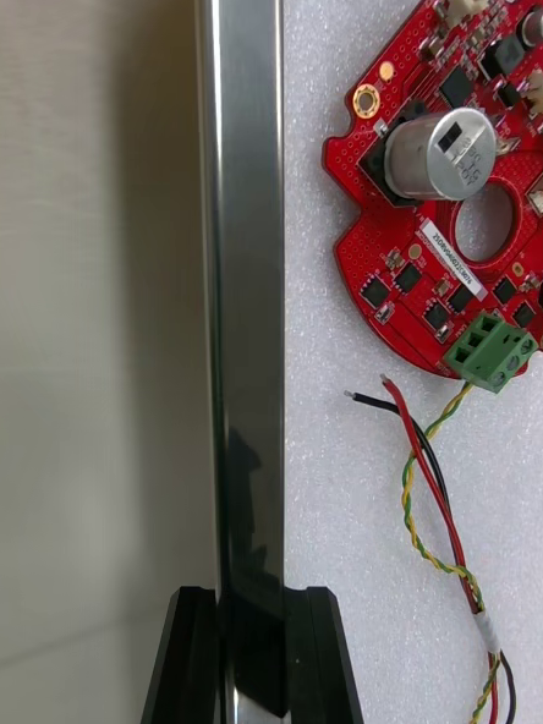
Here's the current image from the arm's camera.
Question: How far into the scene is pixel 358,130, counting from the camera? Roughly is fine.
Answer: 12 centimetres from the camera.

Question: what is distance of pixel 121,514 to the camera
Roughly is fine.
Answer: The depth is 12 centimetres.

Question: Need to know how much deeper pixel 187,539 is than pixel 20,66. Roughly is fine.
Answer: The gap is 4 centimetres.

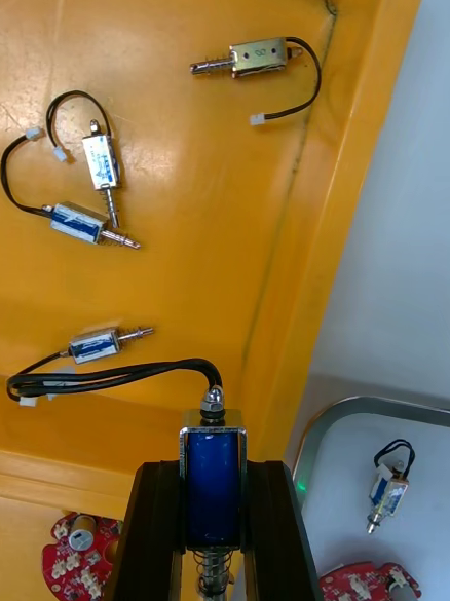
Question: How far into the scene is pixel 156,412, counting from the camera? Roughly is fine.
Answer: 28 centimetres from the camera.

Question: what is distance of pixel 219,484 to the camera
Roughly is fine.
Answer: The depth is 10 centimetres.

Question: Need to know how much deeper pixel 351,471 is than pixel 276,28. Roughly is fine.
Answer: The gap is 7 centimetres.

